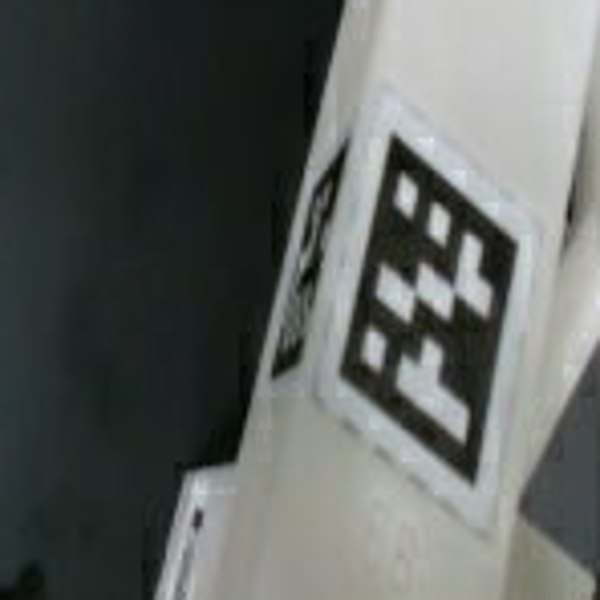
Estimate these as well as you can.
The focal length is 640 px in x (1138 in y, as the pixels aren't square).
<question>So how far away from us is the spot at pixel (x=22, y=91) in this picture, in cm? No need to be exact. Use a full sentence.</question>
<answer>From the viewpoint of this photo, the spot at pixel (x=22, y=91) is 15 cm away.</answer>
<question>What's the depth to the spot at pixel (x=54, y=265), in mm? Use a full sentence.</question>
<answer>Relative to the camera, the spot at pixel (x=54, y=265) sits at a depth of 158 mm.</answer>
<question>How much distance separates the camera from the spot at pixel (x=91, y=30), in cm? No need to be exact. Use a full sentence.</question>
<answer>Measured from the camera, the spot at pixel (x=91, y=30) is 15 cm away.</answer>
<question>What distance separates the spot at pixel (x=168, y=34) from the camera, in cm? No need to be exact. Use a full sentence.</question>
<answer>In camera coordinates, the spot at pixel (x=168, y=34) has a depth of 15 cm.</answer>
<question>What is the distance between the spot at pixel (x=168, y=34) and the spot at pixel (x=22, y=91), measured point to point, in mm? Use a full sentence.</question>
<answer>The 3D distance between the spot at pixel (x=168, y=34) and the spot at pixel (x=22, y=91) comes to 36 mm.</answer>
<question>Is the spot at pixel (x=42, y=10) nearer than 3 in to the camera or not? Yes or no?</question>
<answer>no</answer>
